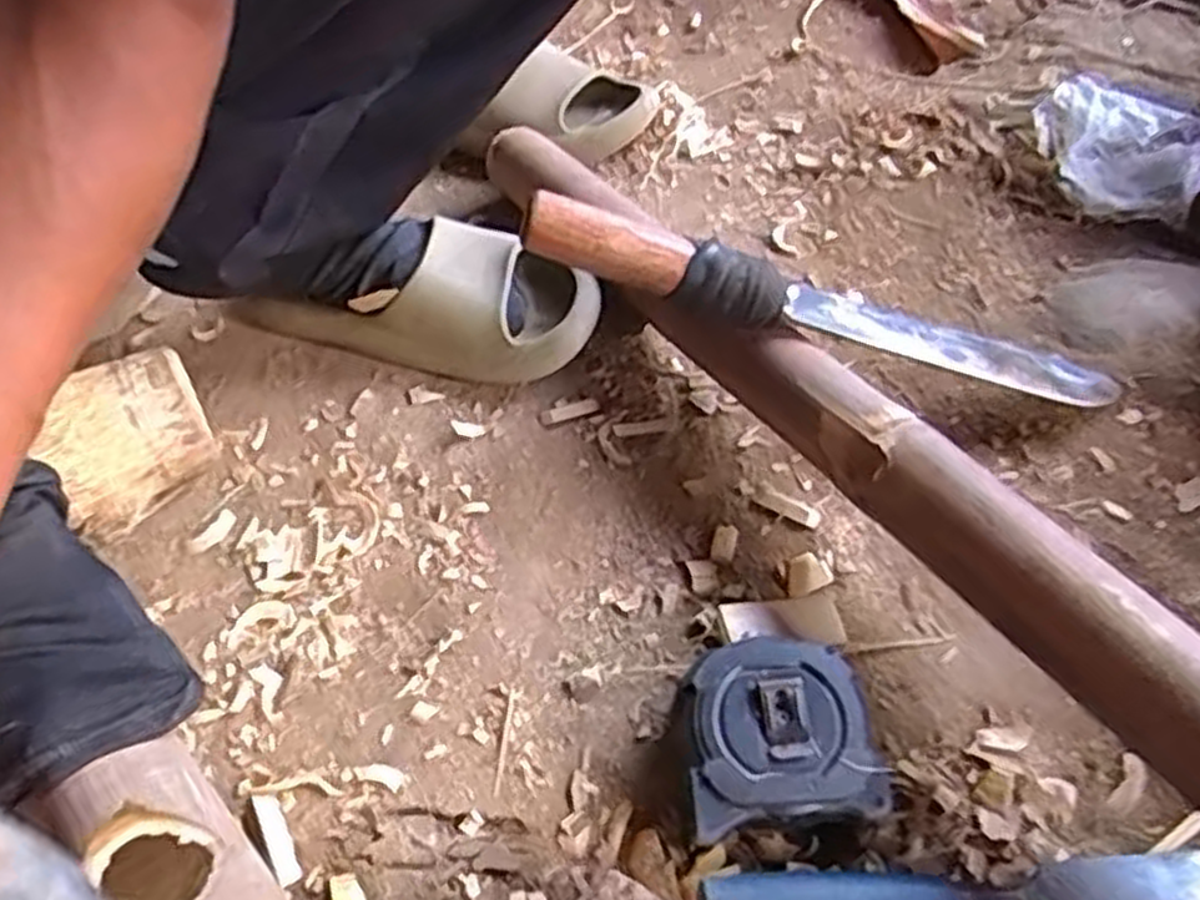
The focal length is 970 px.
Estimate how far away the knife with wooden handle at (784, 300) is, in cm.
50.9
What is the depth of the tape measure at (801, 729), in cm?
41.6
